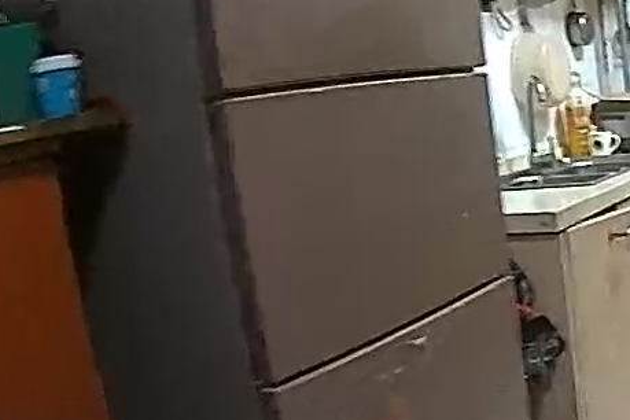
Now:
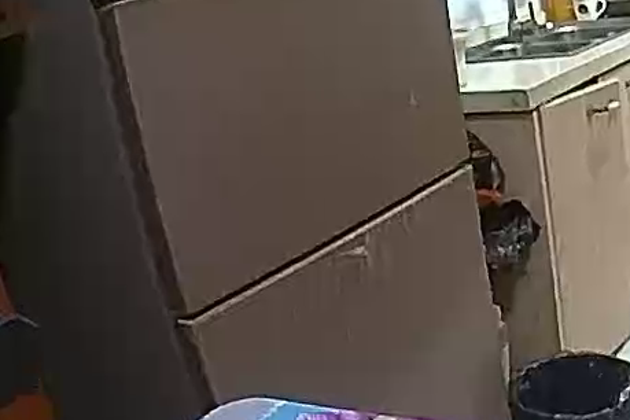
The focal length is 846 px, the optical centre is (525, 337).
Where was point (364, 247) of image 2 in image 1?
[423, 339]
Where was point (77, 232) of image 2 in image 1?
[165, 308]
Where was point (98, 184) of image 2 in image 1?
[193, 263]
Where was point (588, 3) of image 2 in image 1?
[602, 139]
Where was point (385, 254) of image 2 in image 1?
[438, 348]
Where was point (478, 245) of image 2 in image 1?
[517, 349]
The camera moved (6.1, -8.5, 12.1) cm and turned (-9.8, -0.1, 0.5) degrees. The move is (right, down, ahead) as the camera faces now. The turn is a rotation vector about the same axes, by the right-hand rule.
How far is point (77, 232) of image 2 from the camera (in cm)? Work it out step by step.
Match in image 1: (165, 308)
Lens distortion: too large to triangulate
Depth by eye ≈ 90.3 cm
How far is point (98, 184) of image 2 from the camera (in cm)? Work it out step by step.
Match in image 1: (193, 263)
Lens distortion: too large to triangulate
Depth by eye ≈ 83.9 cm
